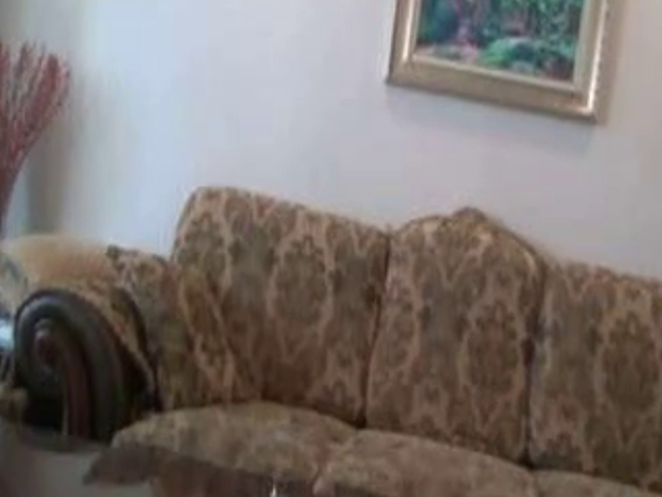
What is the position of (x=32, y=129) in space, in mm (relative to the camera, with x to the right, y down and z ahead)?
(-1161, -345, 2809)

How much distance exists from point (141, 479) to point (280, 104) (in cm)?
165.0

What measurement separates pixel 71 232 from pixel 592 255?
2.061 m

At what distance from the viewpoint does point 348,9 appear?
2647 millimetres

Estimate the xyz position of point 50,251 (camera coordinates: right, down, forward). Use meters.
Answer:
(-0.936, 0.011, 2.392)

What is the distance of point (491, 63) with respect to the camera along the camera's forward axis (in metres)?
2.515

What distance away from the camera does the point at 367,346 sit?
2.249 m

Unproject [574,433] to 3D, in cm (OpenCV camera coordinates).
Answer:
(76.6, 43.7, 203.4)

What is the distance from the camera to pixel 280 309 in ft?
7.555

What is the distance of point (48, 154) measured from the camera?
290.2 cm

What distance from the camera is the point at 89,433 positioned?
1813mm

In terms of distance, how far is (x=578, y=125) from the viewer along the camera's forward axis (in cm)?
244.1

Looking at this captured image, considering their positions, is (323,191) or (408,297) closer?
(408,297)

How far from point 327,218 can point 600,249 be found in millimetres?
1007

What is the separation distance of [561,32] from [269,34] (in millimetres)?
1119

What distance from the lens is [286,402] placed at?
2.233 metres

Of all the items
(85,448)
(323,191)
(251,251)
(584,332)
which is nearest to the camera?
(85,448)

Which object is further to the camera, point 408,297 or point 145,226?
point 145,226

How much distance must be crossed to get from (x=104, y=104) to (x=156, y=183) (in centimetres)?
32.6

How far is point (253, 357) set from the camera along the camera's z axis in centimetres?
228.4

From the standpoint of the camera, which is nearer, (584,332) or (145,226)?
(584,332)

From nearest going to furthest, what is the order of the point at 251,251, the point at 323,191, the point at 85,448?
1. the point at 85,448
2. the point at 251,251
3. the point at 323,191

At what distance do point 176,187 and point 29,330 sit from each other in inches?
38.80
